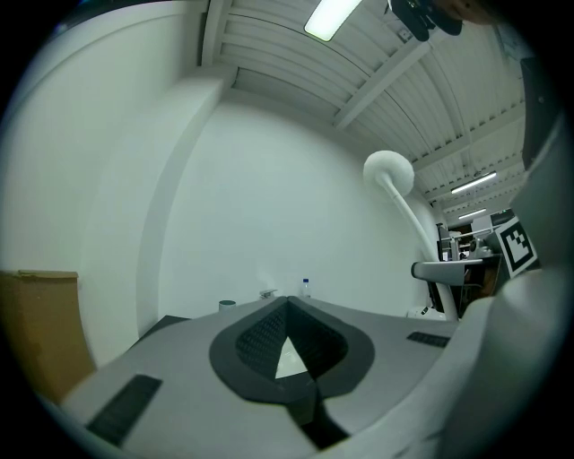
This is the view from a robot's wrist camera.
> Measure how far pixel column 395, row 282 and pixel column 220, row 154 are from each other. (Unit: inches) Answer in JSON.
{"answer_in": 83.3}
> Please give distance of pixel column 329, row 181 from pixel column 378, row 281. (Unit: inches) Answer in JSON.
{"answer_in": 43.0}
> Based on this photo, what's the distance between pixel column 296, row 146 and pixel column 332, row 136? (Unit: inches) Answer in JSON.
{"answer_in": 26.6}
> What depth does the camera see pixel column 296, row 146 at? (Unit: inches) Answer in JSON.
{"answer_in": 44.9}
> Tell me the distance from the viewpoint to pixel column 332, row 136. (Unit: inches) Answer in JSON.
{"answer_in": 56.9}
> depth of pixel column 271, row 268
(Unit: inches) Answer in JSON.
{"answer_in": 31.7}
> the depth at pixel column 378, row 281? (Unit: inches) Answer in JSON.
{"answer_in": 45.0}
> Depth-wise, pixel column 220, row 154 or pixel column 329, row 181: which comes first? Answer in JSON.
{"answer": "pixel column 220, row 154"}
